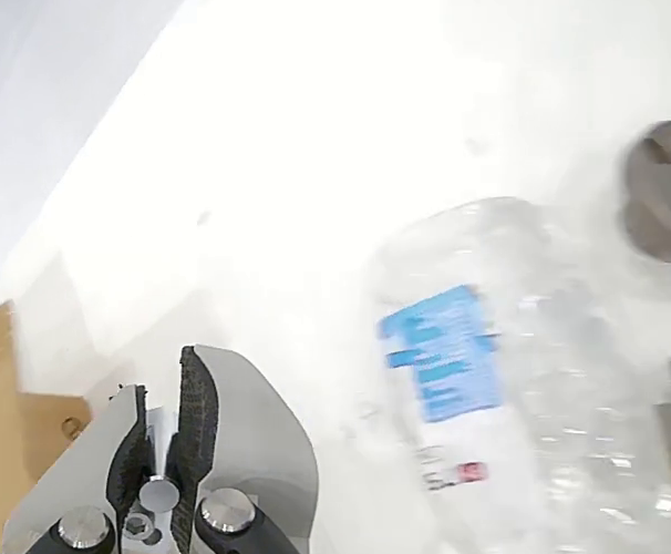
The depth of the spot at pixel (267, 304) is 13 in.
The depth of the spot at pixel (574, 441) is 8 in.
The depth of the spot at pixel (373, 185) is 12 in.
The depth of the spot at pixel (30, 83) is 66 in.
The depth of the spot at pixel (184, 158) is 15 in.
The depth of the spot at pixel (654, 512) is 8 in.
